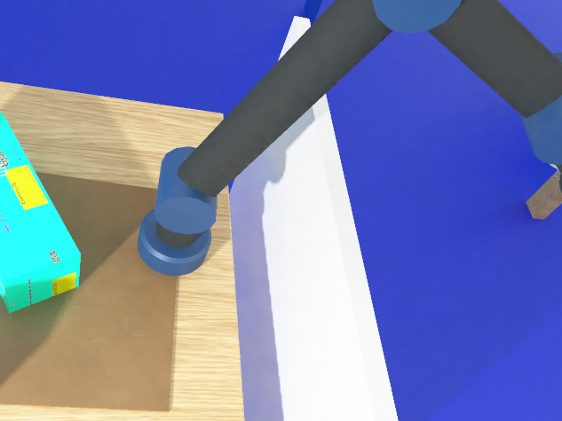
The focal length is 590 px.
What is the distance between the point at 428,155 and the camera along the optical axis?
83.03 inches

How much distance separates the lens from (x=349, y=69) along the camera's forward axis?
1.535 ft

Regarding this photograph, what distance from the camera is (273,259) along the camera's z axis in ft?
2.424

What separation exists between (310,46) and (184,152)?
20.0 cm

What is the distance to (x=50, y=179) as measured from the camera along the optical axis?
697mm

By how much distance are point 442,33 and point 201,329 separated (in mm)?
392

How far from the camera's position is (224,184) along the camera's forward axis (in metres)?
0.572

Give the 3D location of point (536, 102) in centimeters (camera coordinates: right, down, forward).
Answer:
(19.6, -8.3, 45.3)

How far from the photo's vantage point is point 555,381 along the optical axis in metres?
1.666

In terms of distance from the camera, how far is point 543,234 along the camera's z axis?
2035 millimetres

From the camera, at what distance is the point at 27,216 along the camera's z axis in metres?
0.583

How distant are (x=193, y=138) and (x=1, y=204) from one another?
0.291 m

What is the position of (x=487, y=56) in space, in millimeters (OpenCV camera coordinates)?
(151, -113, 432)

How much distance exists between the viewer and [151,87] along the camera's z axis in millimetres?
1901

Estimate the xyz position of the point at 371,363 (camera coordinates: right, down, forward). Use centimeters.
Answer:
(7.4, 12.5, 47.8)
